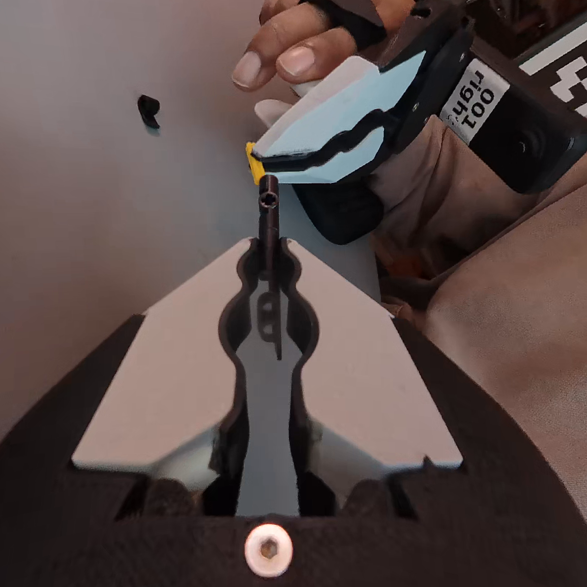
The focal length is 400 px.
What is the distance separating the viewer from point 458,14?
194 millimetres

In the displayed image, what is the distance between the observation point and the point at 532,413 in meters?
0.27

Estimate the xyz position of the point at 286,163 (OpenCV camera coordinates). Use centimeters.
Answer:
(-0.3, -5.6, 16.8)

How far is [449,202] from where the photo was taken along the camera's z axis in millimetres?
435

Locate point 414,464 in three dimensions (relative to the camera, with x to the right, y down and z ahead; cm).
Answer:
(1.9, 2.8, 6.7)

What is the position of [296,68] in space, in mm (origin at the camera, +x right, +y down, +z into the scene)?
(1, -96, 165)

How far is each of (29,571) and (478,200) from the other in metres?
0.45

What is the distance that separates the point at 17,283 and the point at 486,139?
0.25m

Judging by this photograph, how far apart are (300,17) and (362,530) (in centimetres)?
19.9

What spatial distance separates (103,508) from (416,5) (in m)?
0.22

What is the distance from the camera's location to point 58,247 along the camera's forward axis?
129 mm

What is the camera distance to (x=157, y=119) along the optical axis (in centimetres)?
19.7

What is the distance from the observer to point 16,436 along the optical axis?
66mm

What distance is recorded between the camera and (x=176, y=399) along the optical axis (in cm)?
7.4

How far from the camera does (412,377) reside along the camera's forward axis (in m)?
0.08

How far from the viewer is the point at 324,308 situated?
9.9 cm
